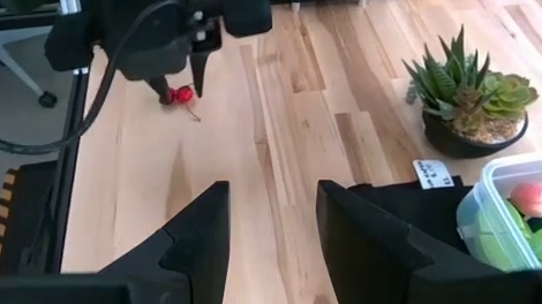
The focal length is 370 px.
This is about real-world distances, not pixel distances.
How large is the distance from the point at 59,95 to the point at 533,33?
1.580m

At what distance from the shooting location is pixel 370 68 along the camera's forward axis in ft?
1.702

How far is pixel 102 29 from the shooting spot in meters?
0.273

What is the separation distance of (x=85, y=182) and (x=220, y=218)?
1.251 feet

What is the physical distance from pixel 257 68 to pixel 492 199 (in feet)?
1.030

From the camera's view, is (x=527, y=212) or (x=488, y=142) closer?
(x=527, y=212)

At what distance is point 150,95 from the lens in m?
0.477

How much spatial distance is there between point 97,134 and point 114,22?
23.3cm

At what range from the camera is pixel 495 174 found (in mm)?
350

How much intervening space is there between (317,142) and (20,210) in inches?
47.29

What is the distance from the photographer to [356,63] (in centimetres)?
52.2

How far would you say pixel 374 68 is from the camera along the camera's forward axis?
0.519m

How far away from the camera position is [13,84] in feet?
4.965

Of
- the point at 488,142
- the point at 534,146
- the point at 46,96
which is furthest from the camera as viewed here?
the point at 46,96

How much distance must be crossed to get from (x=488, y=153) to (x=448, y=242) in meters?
0.108

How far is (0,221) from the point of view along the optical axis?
3.907ft

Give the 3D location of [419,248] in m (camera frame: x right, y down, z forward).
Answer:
(0.026, 0.017, 0.069)

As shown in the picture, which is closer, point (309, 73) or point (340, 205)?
point (340, 205)

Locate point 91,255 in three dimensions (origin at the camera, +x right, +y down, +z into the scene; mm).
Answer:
(-181, 104, 369)

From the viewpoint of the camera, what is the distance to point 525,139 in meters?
0.469

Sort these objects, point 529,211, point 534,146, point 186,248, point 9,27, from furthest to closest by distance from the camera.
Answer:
point 9,27 > point 534,146 > point 529,211 > point 186,248

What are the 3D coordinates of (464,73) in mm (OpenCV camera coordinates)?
(190, -79, 380)
